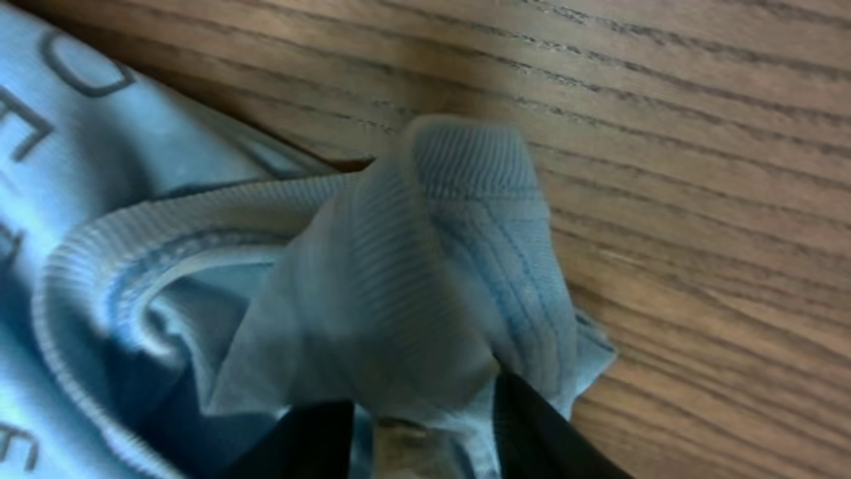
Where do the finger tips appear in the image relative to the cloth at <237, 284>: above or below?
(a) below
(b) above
a

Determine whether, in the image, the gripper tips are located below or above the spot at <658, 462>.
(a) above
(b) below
a

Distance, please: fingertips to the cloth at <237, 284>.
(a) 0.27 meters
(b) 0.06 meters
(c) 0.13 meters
b

